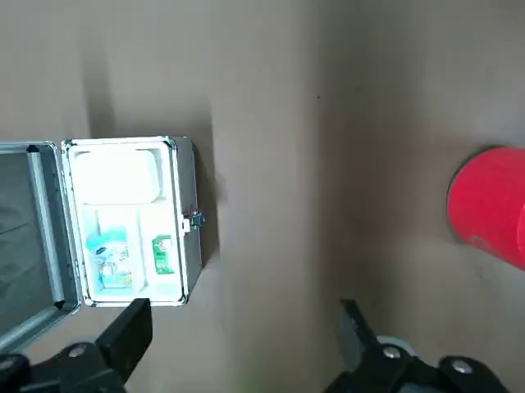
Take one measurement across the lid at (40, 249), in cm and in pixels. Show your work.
True size ≈ 26.1 cm
Edges: (40, 142), (40, 333)
Apparent size = 333 - 142 = 191 px
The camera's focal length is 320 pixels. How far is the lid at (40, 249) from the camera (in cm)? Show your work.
Depth = focal length · true size / apparent size = 320 · 26.1 / 191 = 43.7 cm
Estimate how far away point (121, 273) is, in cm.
49.9
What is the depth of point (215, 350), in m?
0.626
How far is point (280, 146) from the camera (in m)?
0.551
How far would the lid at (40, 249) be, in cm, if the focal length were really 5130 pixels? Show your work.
Depth = focal length · true size / apparent size = 5130 · 26.1 / 191 = 701.0 cm
